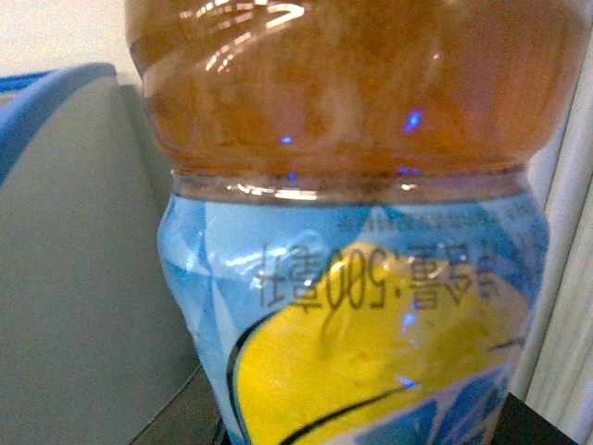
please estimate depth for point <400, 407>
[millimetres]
72mm.

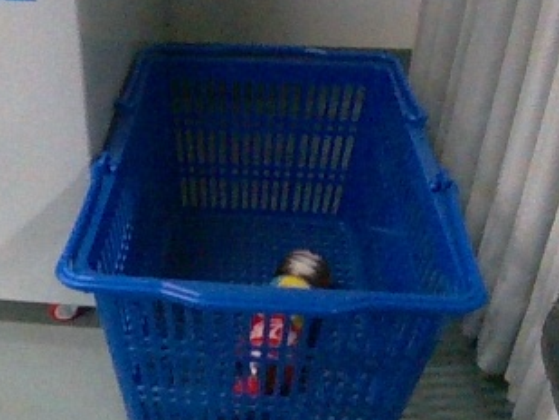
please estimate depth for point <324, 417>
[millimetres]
712mm.

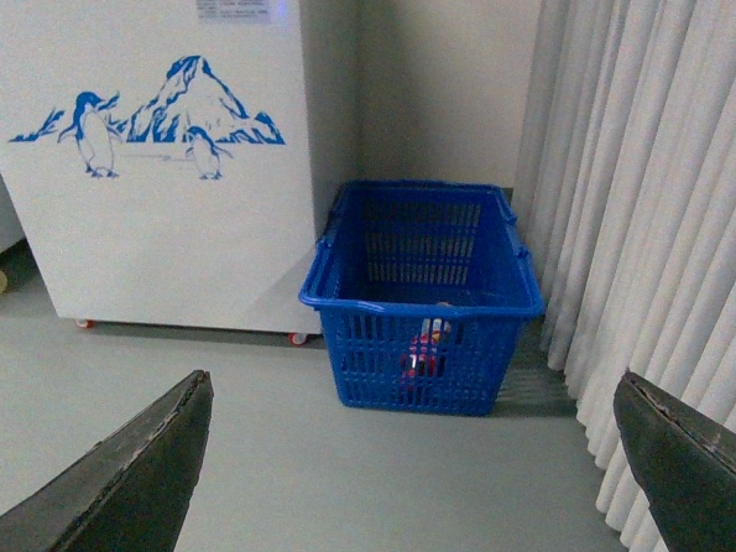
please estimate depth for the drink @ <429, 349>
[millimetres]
755mm.

